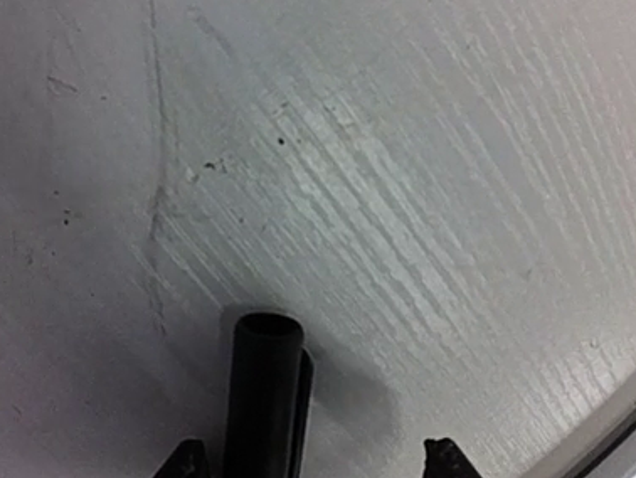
The difference in camera distance, the point at (620,64) minus the point at (12,2), is 29 millimetres.
Looking through the camera, the black marker cap at (263,426) is about 92 millimetres away.
The estimated depth of the point at (174,111) from the camera is 83 millimetres.
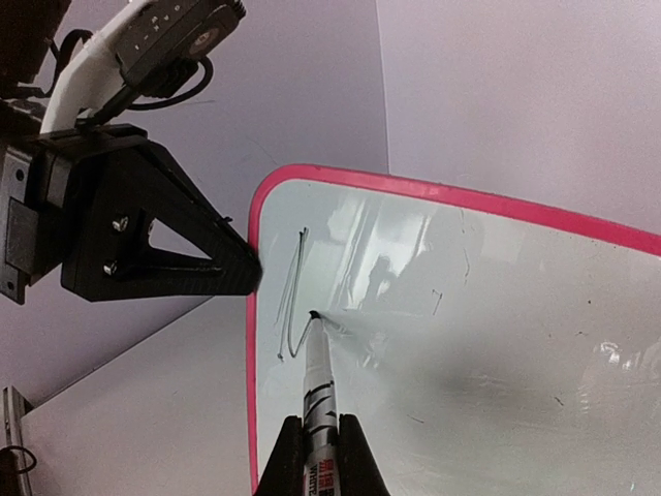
The difference in camera distance, the point at (248,200) minus the marker at (320,388), is 404 millimetres.
Looking through the camera, the board at (496,341) is about 102 millimetres away.
The estimated depth of the point at (109,246) from the camera is 129 millimetres.
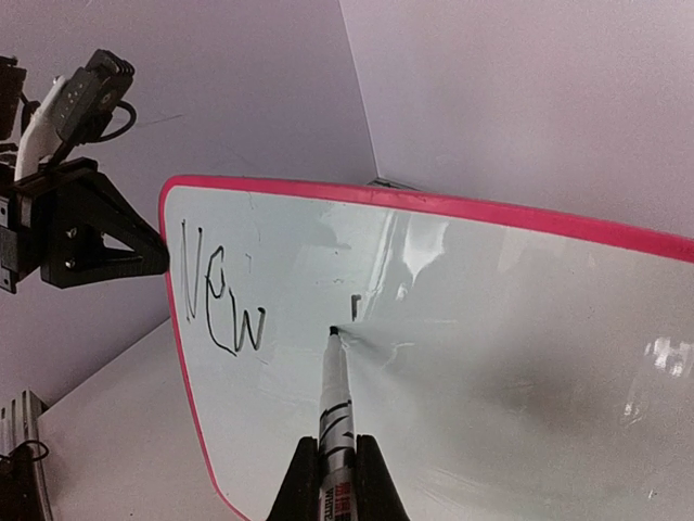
The difference in camera distance, the point at (88,78) minus the marker at (332,384), is 36 millimetres.
Looking through the camera, the whiteboard at (499,358) is about 114 millimetres away.
The estimated depth of the point at (205,507) from the camera is 296 millimetres.
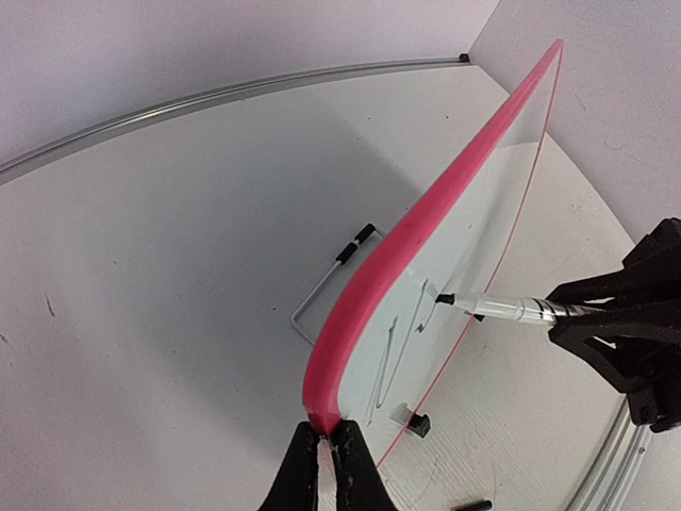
The difference in camera distance, the point at (246,169) minus the point at (255,392), is 120 millimetres.
Looking through the camera, the point at (431,94) is about 638 millimetres away.
The estimated depth of the point at (117,169) from the camera is 372 millimetres.
